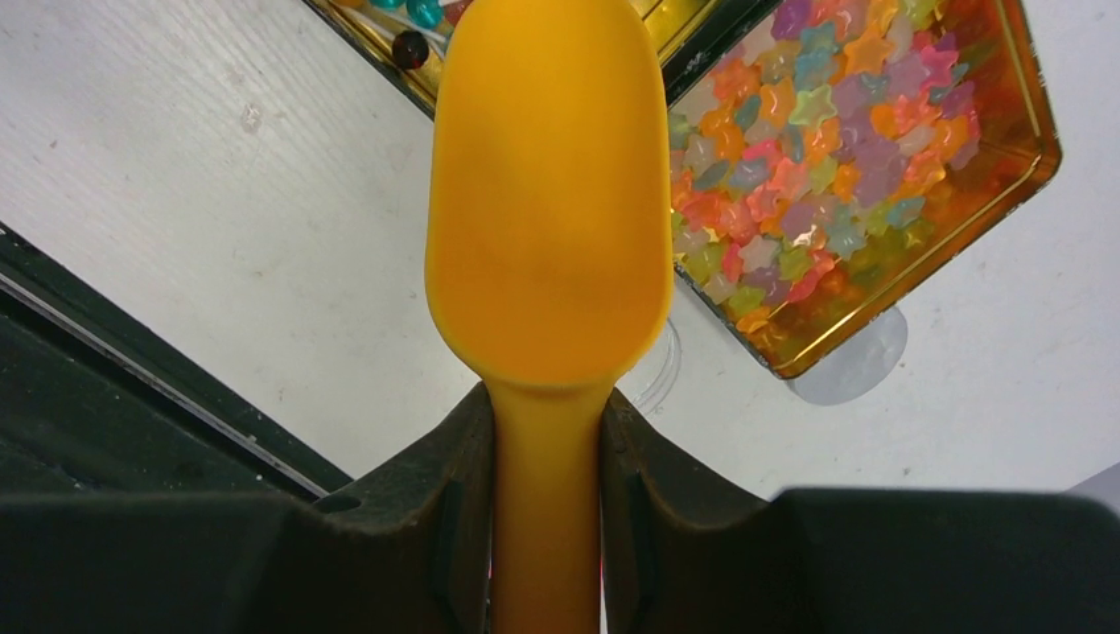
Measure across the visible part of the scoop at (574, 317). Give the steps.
Real span ≈ 5.2 cm
Edge pixels: (433, 317), (666, 317)
Span in the image = 666 - 433 = 233 px
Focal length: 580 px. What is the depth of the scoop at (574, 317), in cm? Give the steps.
Depth = focal length × real span / span in the image = 580 × 5.2 / 233 = 12.9 cm
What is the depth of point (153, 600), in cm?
2.9
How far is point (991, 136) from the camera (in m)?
0.291
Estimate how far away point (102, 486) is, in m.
0.306
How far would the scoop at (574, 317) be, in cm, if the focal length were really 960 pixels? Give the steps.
Depth = focal length × real span / span in the image = 960 × 5.2 / 233 = 21.4 cm
